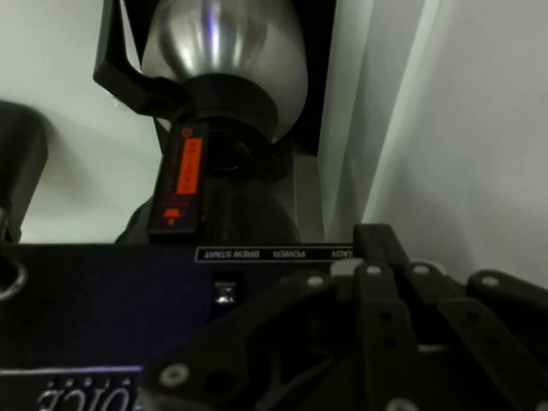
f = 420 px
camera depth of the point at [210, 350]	93mm.
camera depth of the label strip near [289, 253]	204mm.
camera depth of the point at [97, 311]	185mm.
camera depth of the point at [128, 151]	624mm.
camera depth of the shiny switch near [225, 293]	190mm.
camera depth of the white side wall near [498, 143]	237mm.
